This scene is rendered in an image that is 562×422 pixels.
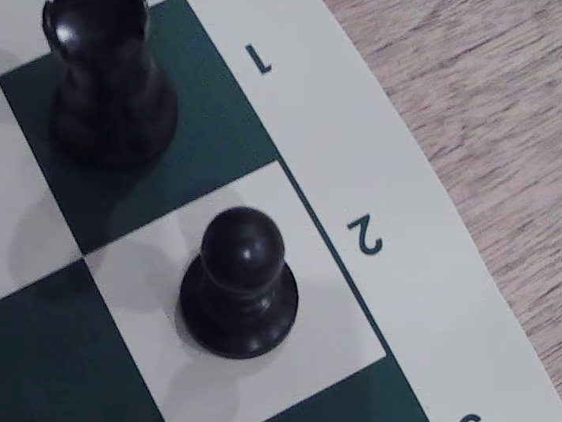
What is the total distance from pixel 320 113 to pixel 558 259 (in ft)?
0.164

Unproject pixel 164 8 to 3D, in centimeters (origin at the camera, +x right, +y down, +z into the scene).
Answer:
(-2.1, -3.8, 17.8)

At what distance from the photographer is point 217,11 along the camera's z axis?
178 mm

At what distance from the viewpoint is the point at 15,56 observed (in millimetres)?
172

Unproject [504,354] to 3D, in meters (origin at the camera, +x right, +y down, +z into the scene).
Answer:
(0.038, 0.024, 0.159)

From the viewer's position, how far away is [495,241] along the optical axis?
16.7cm

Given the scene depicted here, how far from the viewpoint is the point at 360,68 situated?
0.175 m

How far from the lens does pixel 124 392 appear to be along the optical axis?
153mm

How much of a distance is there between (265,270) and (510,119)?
0.067 meters

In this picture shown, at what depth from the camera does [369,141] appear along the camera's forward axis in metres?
0.170

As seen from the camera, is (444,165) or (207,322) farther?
(444,165)

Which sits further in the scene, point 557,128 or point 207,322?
point 557,128

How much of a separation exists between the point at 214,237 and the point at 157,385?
33 mm

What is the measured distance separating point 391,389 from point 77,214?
60 mm

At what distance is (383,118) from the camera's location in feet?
0.564

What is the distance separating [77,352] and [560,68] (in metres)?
0.105

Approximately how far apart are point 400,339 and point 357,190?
0.087 feet

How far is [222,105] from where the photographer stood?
0.562 ft

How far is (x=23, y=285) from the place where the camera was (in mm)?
158

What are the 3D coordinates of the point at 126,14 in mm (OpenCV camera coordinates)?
(-22, -29, 138)
